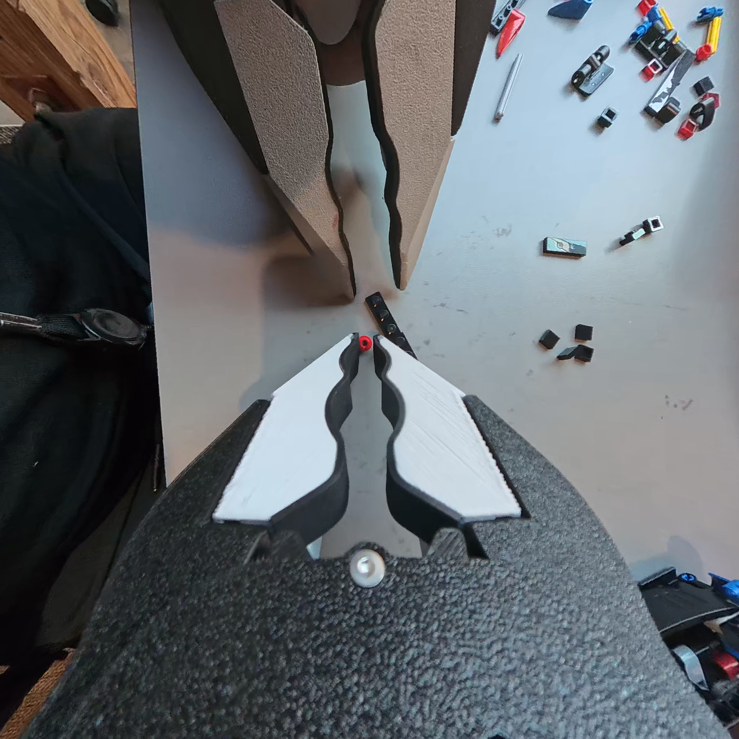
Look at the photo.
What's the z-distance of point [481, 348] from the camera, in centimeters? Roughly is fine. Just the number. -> 17
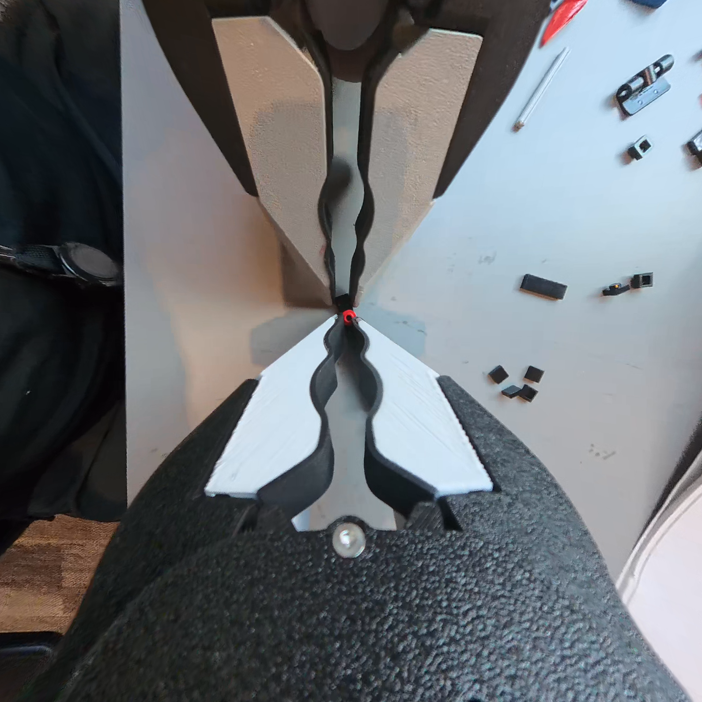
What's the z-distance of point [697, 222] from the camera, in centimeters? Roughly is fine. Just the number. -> 16
